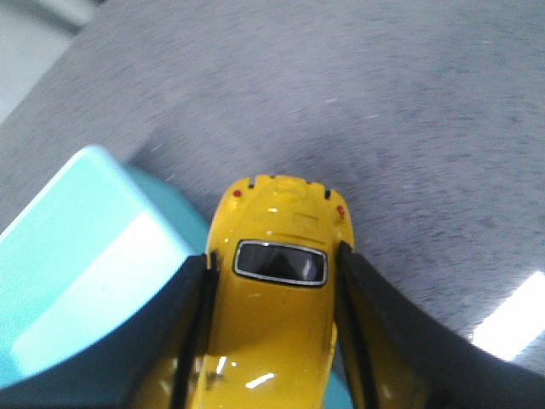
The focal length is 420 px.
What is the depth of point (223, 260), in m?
0.116
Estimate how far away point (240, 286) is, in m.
0.110
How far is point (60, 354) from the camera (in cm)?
38.1
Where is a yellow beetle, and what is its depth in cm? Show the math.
Pixel: (278, 227)
Opposite edges: (217, 289), (334, 304)
Size in the image = sqrt((334 - 217)^2 + (304 - 289)^2) = 118 px
Physical size ≈ 3.2 cm
Distance = focal length * physical size / size in the image = 420 * 3.2 / 118 = 11.4 cm
